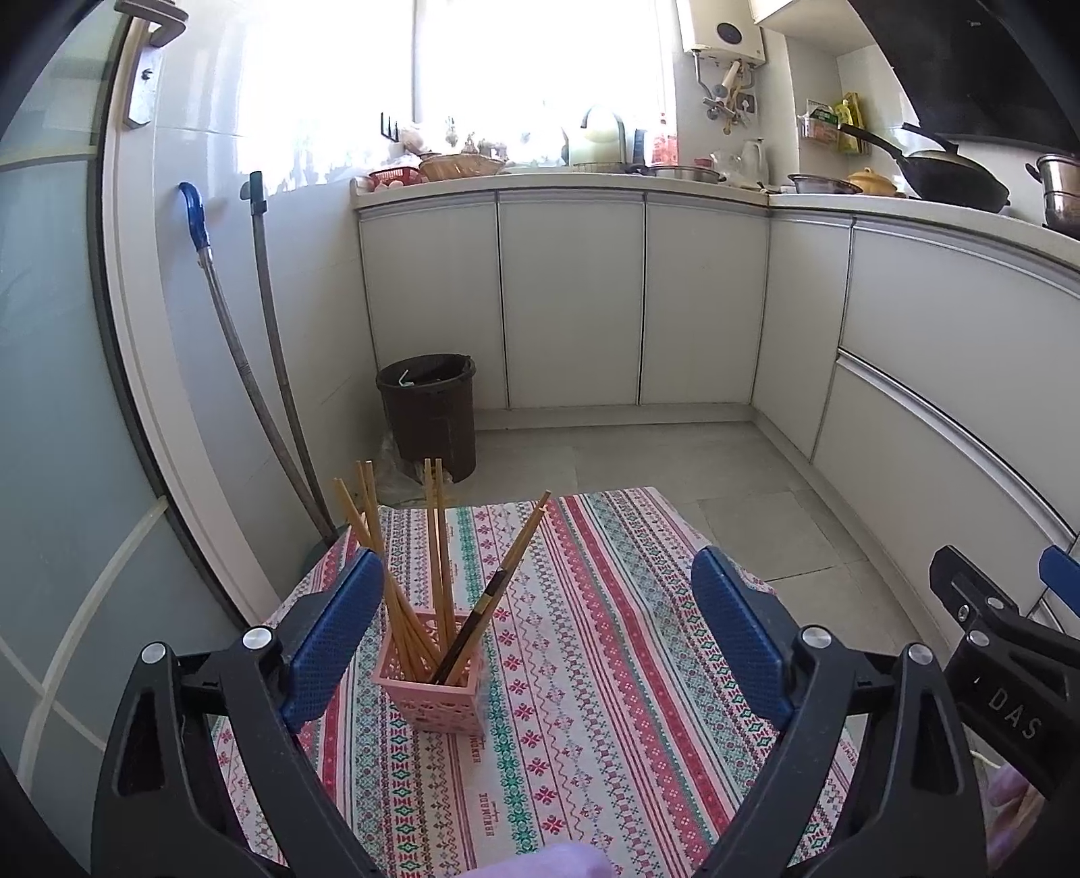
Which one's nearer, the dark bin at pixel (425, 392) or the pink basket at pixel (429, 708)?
The pink basket
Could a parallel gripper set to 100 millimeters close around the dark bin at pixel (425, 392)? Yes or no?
No
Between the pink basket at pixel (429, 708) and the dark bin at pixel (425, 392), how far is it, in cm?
75.7 centimeters
